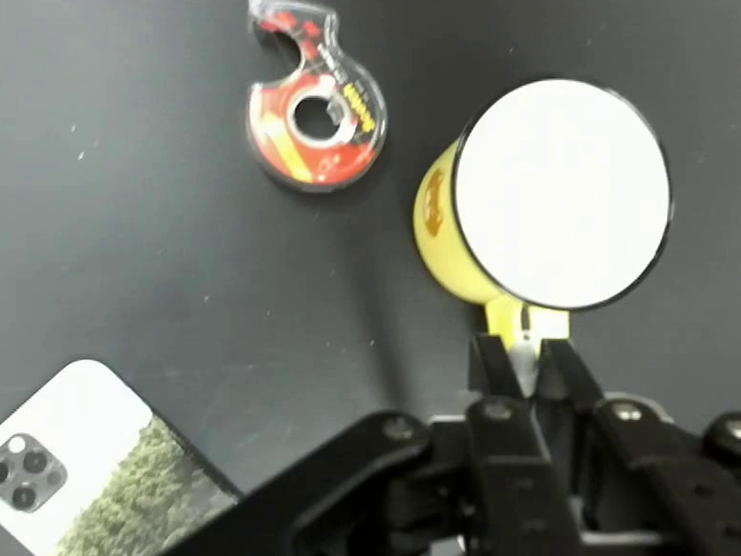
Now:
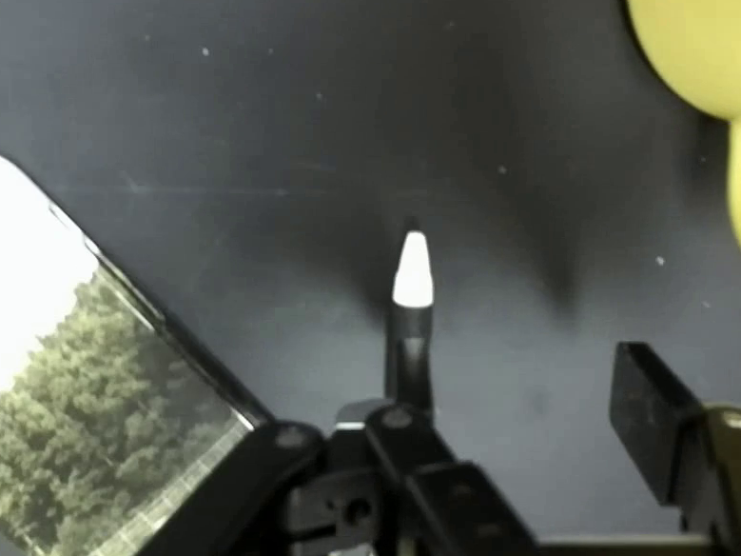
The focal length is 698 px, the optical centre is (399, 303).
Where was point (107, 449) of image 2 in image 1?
[156, 531]
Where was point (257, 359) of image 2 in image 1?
[242, 466]
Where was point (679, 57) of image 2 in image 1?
[444, 276]
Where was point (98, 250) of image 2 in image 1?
[150, 409]
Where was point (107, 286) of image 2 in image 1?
[156, 428]
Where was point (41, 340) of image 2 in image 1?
[119, 463]
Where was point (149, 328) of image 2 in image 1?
[180, 451]
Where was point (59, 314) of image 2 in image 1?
[130, 447]
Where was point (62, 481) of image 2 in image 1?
[128, 555]
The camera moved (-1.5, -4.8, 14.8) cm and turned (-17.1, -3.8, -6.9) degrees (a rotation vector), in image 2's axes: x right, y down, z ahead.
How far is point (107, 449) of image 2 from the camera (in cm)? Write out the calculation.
In image 1: (156, 531)
Lens distortion: small
Corrected for the turn = (156, 531) rotated by (17.1, 3.8, 6.9) degrees = (205, 287)
Parallax in y = 287 - 449 = -162 px
Pixels from centre = 287 - 303 = -16 px
Depth = (focal length * move down - pixels from centre * move ahead) / parallax = (698 * (-4.8) - (-16) * 14.8) / (-162) = (-3350.4 - (-236.8)) / (-162) = -3113.6 / (-162) = 19.2 cm
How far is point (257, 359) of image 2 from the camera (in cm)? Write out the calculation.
In image 1: (242, 466)
Lens distortion: small
Corrected for the turn = (242, 466) rotated by (17.1, 3.8, 6.9) degrees = (287, 238)
Parallax in y = 238 - 359 = -121 px
Pixels from centre = 238 - 303 = -65 px
Depth = (focal length * move down - pixels from centre * move ahead) / parallax = (698 * (-4.8) - (-65) * 14.8) / (-121) = (-3350.4 - (-962)) / (-121) = -2388.4 / (-121) = 19.7 cm
